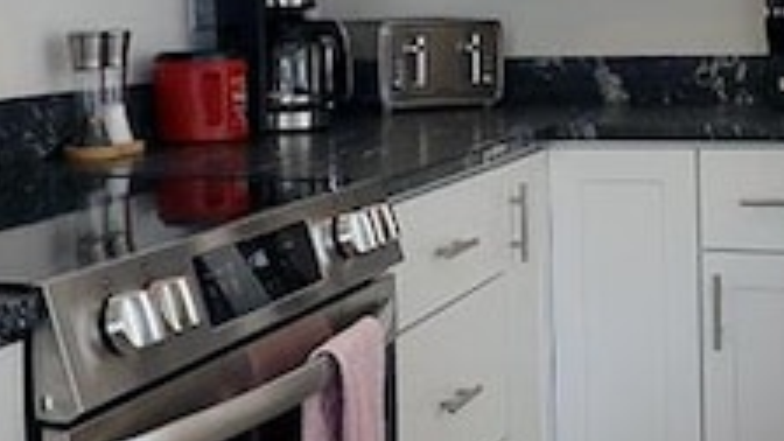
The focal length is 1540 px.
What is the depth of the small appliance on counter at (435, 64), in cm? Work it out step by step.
Endpoints: (348, 68), (506, 60)
Actual span ≈ 33.4 cm
Span in the image = √((506 - 348)² + (68 - 60)²) = 158 px
Distance = focal length · actual span / span in the image = 1540 · 33.4 / 158 = 325.5 cm
